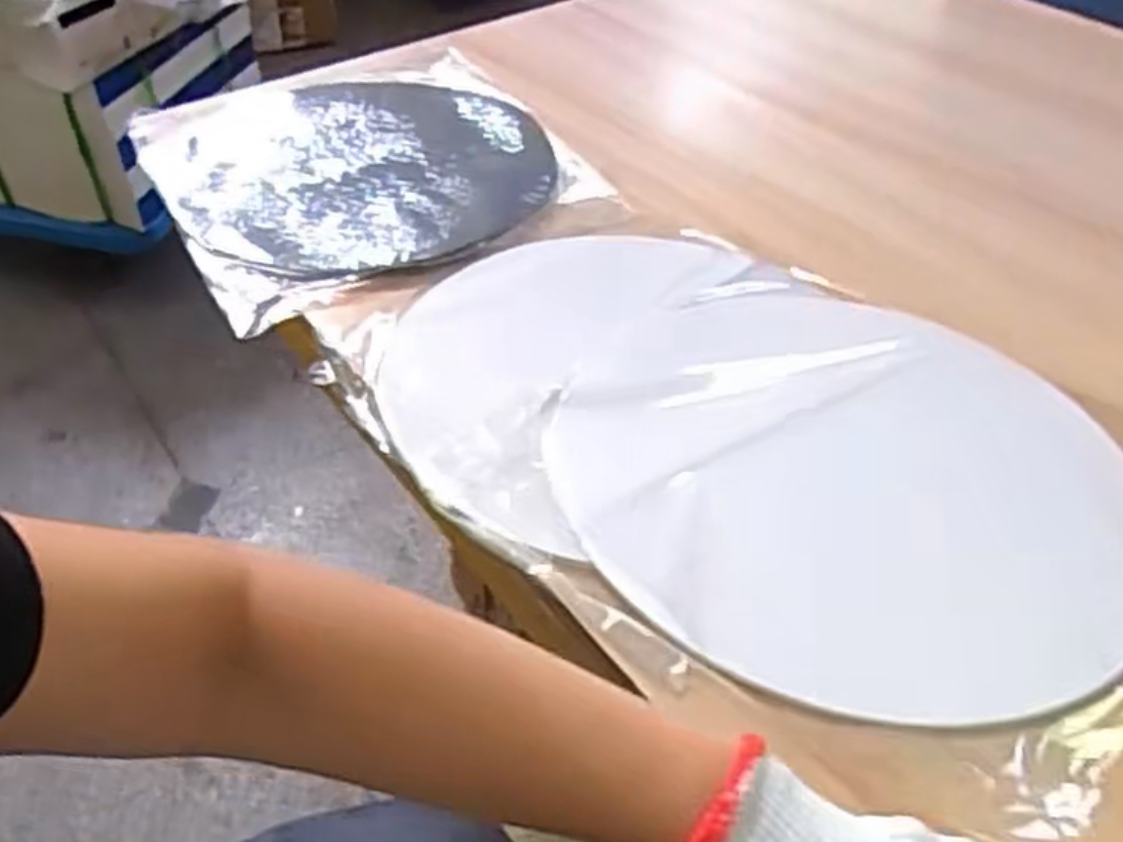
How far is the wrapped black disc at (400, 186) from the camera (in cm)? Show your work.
Endpoints: (176, 234), (521, 104)
Actual size: about 29.8 cm
Size in the image = sqrt((521 - 176)^2 + (234 - 104)^2) = 369 px
Focal length: about 1050 px
Distance from the camera = focal length * actual size / size in the image = 1050 * 29.8 / 369 = 84.8 cm
